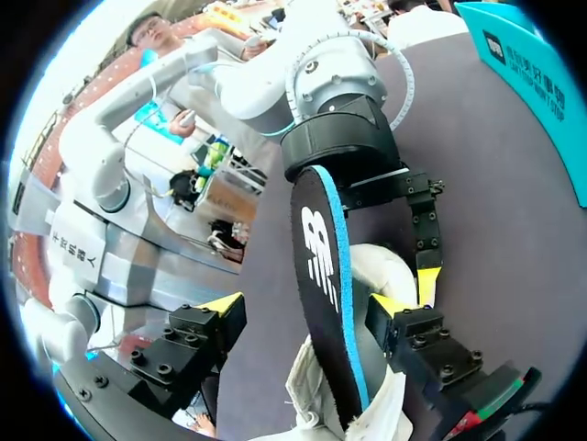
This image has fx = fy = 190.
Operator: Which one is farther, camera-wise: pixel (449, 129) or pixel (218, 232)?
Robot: Pixel (218, 232)
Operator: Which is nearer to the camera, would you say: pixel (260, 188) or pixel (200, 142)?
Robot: Pixel (200, 142)
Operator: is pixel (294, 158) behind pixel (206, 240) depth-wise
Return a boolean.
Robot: False
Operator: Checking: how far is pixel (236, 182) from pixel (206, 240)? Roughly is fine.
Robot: 0.8 m
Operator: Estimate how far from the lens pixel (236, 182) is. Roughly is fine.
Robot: 2.0 m
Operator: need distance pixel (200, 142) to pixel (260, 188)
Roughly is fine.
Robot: 0.9 m
